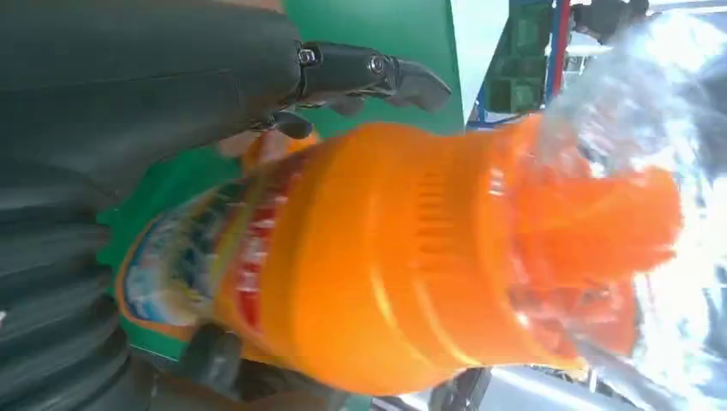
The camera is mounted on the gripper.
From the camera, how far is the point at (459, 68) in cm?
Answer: 86.9
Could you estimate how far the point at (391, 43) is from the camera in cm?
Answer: 59.2
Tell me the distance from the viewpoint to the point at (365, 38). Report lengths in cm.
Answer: 52.5
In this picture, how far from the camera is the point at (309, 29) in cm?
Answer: 41.8
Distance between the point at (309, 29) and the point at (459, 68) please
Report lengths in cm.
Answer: 54.8
